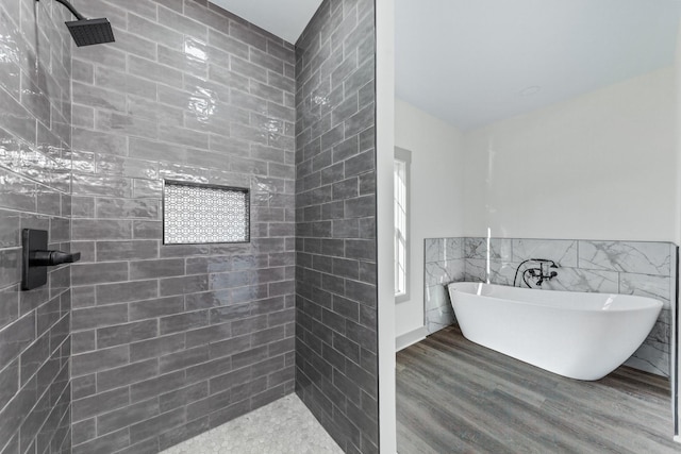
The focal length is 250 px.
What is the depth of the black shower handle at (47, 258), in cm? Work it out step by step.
Endpoints: (30, 228), (30, 290)
Real size: about 20.9 cm
Size in pixels = 290 - 228 = 62 px
Depth = focal length * real size / size in pixels = 250 * 20.9 / 62 = 84.3 cm
